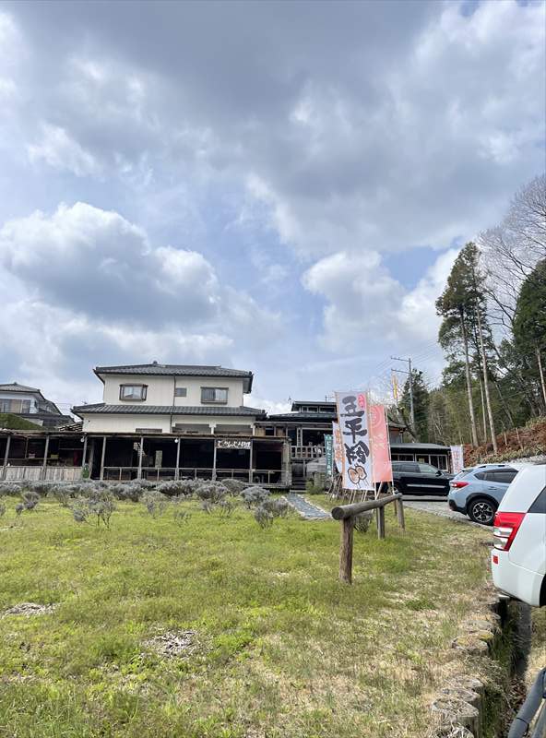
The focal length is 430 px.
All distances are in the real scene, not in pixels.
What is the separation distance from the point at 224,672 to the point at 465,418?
3921 centimetres

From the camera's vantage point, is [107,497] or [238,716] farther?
[107,497]

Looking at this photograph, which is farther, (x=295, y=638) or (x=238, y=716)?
(x=295, y=638)

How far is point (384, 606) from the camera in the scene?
454 centimetres

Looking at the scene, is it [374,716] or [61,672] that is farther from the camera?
[61,672]

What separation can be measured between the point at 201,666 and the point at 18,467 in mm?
22415

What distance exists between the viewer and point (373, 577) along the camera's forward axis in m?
5.59

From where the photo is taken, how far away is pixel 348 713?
254cm

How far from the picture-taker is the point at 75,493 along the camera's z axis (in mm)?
15352

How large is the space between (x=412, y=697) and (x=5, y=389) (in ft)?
148

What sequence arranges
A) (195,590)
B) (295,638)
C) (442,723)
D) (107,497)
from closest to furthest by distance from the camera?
(442,723)
(295,638)
(195,590)
(107,497)

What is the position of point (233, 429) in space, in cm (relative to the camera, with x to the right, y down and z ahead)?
(-252, 388, 2789)

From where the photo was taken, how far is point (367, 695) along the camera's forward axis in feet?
9.07

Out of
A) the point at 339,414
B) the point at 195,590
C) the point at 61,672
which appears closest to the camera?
the point at 61,672

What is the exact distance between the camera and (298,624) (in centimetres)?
391

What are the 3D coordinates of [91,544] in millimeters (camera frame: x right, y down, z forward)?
(-3047, 2954, 7297)

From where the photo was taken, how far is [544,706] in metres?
1.96

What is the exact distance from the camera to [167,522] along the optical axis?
9.98 m

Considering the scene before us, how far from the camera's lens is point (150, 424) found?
90.3 feet

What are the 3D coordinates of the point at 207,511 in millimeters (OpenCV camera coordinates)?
(-1736, 3804, 11586)

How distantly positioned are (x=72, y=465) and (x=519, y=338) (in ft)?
99.6

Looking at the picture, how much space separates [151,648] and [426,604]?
2.88m

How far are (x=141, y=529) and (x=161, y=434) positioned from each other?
47.3ft
